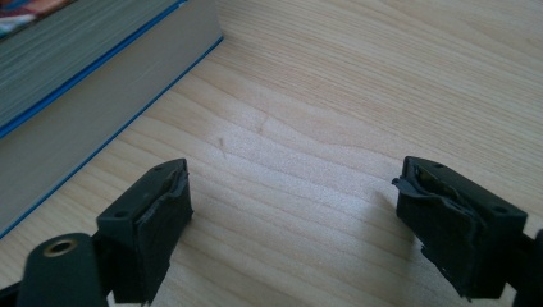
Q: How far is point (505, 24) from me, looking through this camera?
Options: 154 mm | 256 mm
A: 154 mm
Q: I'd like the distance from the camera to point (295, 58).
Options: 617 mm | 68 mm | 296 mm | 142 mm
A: 142 mm
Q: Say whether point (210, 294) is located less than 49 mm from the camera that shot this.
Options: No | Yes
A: No
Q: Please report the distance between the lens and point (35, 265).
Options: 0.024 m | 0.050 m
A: 0.050 m
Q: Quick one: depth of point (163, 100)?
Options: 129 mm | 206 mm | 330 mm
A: 129 mm
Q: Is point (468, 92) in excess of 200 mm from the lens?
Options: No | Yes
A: No
